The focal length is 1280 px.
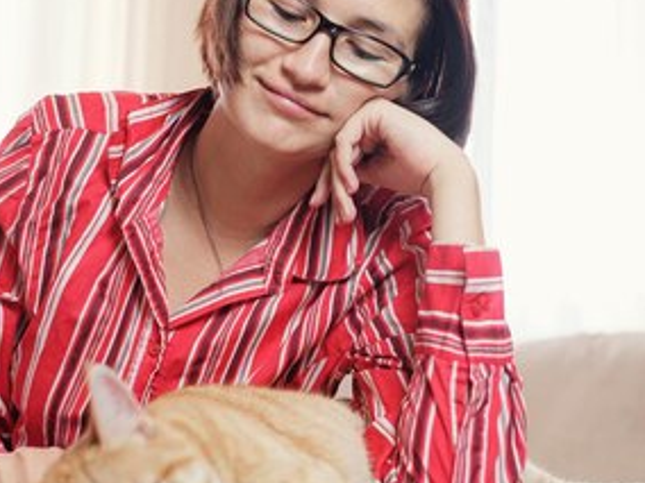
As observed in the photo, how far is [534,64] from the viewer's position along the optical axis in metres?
3.72

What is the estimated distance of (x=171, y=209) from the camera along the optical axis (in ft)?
4.49

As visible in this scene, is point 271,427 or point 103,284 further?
point 103,284

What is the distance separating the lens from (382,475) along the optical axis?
3.55 ft

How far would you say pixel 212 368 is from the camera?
125cm

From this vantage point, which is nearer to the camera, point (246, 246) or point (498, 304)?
point (498, 304)

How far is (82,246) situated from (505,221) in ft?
8.26

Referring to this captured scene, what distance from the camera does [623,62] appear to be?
3.85 m

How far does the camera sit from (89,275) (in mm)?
1234

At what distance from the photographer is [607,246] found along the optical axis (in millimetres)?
3791

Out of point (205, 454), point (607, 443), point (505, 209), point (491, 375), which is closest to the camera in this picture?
point (205, 454)

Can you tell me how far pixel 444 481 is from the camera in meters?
1.05

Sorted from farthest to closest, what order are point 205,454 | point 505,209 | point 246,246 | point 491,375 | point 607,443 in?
point 505,209, point 607,443, point 246,246, point 491,375, point 205,454

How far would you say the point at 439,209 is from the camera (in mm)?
1147

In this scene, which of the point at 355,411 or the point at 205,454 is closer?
the point at 205,454

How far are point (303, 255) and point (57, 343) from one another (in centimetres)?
26

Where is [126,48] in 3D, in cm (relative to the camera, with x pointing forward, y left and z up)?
(318, 49, 48)

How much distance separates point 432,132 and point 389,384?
0.79 ft

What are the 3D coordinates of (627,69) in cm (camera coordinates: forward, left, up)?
(386, -92, 52)

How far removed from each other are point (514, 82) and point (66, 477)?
3.09m

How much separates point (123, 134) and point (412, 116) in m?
0.33

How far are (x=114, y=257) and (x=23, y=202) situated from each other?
0.11 metres

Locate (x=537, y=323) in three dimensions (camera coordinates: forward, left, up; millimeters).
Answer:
(3675, -614, -234)
